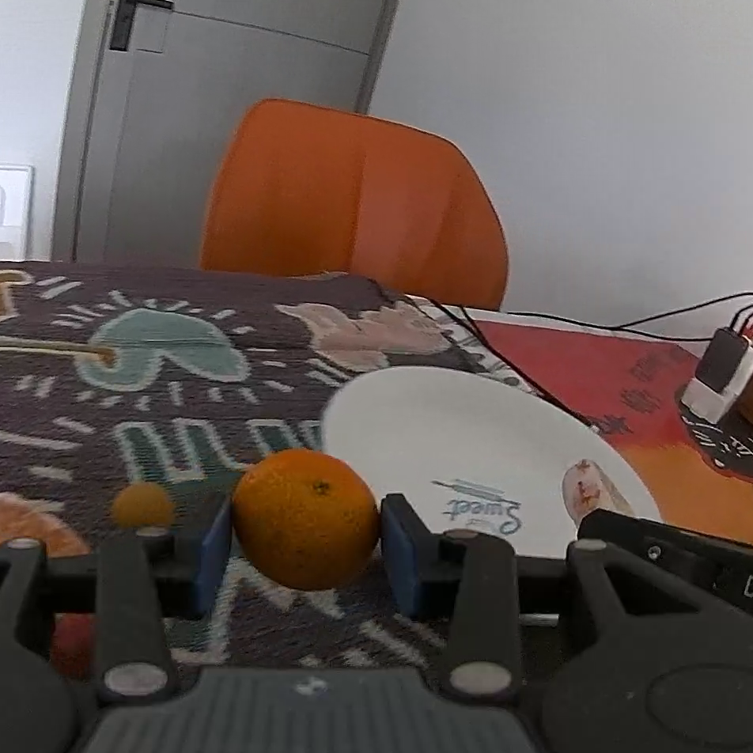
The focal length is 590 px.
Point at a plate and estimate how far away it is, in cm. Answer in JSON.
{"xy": [481, 454], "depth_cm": 36.3}
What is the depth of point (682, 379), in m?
0.657
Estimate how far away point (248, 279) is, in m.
0.538
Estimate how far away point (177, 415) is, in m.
0.338
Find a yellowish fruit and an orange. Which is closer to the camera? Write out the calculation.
Yellowish fruit: pixel (142, 504), depth ≈ 24.6 cm
Orange: pixel (305, 515), depth ≈ 12.9 cm
Compare the depths: 12.9 < 24.6
Answer: orange
